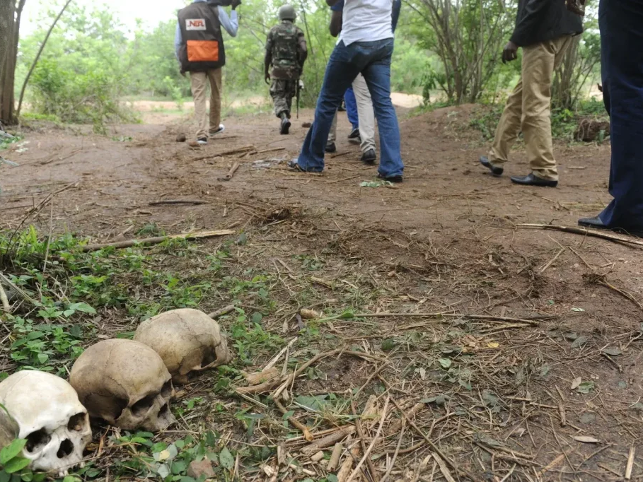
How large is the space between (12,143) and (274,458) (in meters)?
7.22

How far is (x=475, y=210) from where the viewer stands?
12.0 feet

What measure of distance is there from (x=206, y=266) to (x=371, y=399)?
1.43 metres

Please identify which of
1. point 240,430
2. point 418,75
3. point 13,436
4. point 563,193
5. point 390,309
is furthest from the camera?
point 418,75

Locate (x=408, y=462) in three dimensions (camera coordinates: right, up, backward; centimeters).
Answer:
(28, -70, -165)

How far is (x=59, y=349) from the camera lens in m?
2.08

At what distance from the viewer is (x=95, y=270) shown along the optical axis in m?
2.80

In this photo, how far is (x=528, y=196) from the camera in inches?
169

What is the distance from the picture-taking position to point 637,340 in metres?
2.09

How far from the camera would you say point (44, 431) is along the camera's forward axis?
5.00ft

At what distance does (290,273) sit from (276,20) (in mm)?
11729

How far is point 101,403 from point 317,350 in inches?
33.7

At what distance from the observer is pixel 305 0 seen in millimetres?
11912

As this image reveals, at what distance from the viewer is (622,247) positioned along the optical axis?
2.78m

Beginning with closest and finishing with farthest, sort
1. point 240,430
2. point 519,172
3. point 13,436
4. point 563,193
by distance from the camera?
point 13,436 → point 240,430 → point 563,193 → point 519,172

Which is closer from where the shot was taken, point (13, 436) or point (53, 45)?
point (13, 436)

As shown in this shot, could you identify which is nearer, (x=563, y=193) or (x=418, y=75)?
(x=563, y=193)

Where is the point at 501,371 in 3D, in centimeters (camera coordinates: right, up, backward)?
(69, -50, -200)

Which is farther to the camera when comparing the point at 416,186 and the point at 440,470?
the point at 416,186

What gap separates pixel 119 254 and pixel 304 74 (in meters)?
10.7

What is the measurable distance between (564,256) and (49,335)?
247cm

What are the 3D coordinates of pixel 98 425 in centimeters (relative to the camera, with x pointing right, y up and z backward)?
(-75, -62, -174)

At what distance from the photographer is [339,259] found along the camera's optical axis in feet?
9.97
